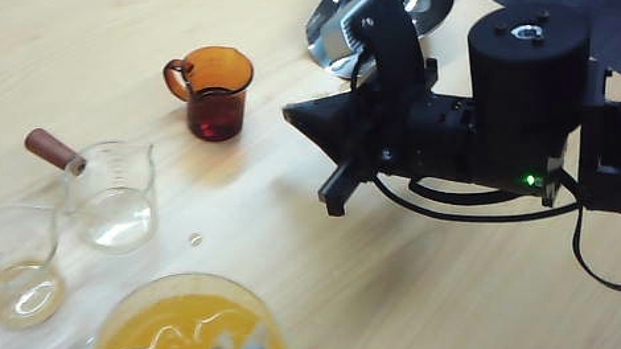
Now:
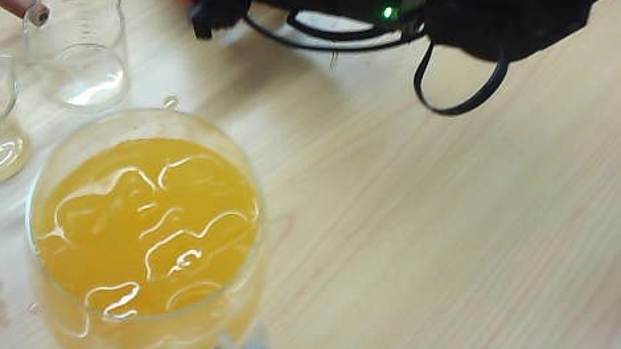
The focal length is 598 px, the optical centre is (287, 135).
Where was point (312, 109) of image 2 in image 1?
[328, 241]
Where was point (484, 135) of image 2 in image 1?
[495, 262]
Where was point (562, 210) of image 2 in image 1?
[578, 336]
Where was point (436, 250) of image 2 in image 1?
out of view
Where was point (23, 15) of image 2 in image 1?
[64, 167]
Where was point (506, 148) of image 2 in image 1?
[518, 274]
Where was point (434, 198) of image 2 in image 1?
[451, 328]
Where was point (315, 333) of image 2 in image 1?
out of view
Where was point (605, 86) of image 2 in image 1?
hidden
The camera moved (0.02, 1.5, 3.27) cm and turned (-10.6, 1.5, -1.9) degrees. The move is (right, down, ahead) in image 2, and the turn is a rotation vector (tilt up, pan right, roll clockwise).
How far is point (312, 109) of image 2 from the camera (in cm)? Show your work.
In image 1: (328, 241)
Lens distortion: small
Corrected for the turn = (328, 241) rotated by (10.6, -1.5, 1.9) degrees = (310, 130)
Shift in y = 130 − 109 = 21 px
Pixels from centre = 130 − 135 = -5 px
Depth = (focal length × move down − pixels from centre × move ahead) / shift = (598 × 1.5 − (-5) × 3.27) / 21 = (897 − (-16.35)) / 21 = 913.35 / 21 = 43.5 cm
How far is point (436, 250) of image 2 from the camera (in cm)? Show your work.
In image 1: out of view, so can't triangulate
Depth by eye ≈ 39.2 cm
